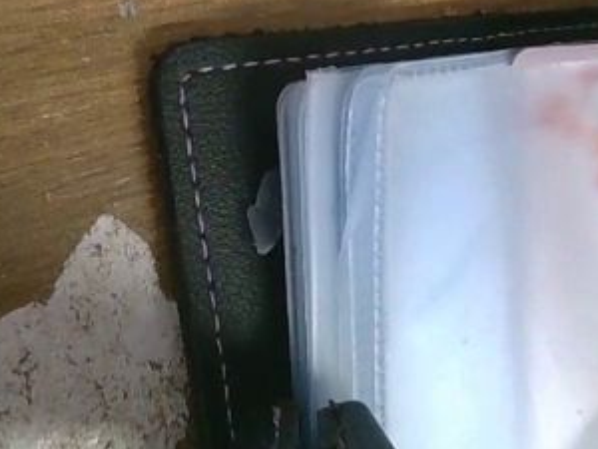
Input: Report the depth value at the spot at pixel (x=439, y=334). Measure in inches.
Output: About 4.0 inches
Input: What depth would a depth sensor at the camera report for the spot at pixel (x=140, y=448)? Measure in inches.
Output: About 3.6 inches
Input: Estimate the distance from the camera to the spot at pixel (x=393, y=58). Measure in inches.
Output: About 4.1 inches
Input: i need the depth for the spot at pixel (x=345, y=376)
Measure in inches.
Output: About 3.8 inches
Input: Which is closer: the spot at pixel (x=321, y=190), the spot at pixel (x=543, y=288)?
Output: The spot at pixel (x=321, y=190)
